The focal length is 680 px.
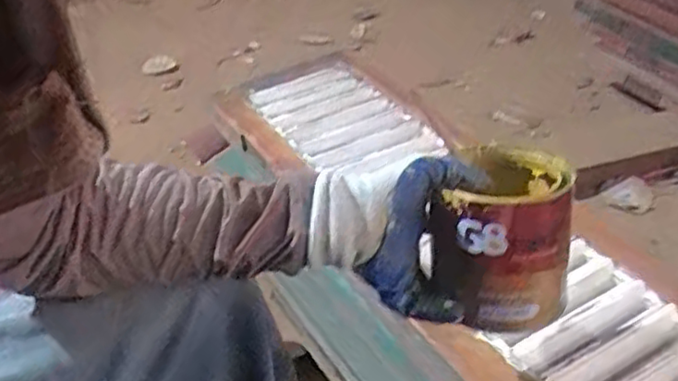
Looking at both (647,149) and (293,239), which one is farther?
(647,149)

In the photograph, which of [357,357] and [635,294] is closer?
[635,294]

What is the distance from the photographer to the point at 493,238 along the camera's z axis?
0.50 metres

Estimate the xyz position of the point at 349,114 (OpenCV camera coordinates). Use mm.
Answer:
(15, -111, 989)

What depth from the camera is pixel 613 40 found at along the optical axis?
151.0cm

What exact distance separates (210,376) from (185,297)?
15.5cm

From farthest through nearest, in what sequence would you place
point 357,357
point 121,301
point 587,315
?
point 357,357, point 587,315, point 121,301

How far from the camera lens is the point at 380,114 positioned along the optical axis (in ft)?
3.22

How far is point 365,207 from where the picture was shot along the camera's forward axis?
1.602ft

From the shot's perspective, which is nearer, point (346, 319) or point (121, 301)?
point (121, 301)

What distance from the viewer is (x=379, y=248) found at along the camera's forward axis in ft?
1.61

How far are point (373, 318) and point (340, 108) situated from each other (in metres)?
0.33

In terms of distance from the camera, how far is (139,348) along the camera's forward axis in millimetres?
482

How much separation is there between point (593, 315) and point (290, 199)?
372 millimetres

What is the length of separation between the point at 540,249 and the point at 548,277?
0.03m

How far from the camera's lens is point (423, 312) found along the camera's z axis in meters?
0.54

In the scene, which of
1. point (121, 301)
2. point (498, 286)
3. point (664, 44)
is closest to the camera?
point (121, 301)

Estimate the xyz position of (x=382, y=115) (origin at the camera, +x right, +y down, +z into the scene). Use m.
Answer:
(0.063, -0.108, 0.979)

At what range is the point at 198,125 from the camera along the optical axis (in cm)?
110.4

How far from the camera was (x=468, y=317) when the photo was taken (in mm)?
534

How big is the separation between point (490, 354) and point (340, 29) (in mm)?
1423

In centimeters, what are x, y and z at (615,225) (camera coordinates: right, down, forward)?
(54.2, 6.8, 133.7)

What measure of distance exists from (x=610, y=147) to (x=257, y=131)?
0.96m
